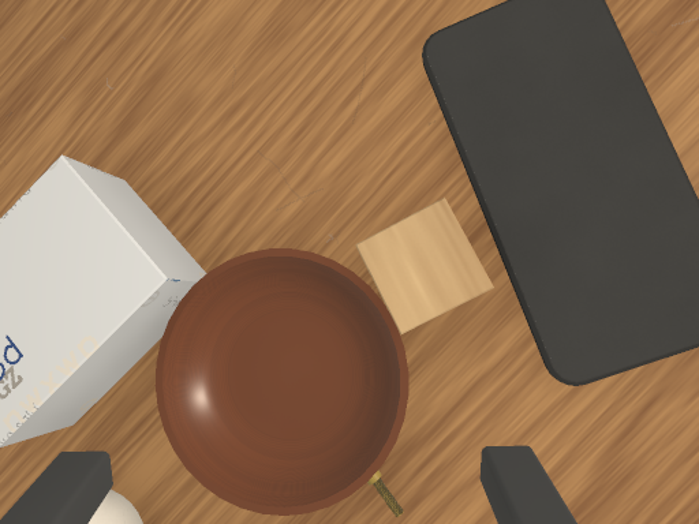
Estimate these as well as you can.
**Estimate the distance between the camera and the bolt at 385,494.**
~206 millimeters

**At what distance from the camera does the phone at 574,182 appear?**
~201 millimeters

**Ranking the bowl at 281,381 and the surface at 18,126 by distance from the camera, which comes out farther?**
the surface at 18,126

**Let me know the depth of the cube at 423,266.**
~182 millimeters

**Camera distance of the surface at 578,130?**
~202 millimeters

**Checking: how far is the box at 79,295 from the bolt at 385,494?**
~135 millimeters

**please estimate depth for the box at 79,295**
~195 millimeters

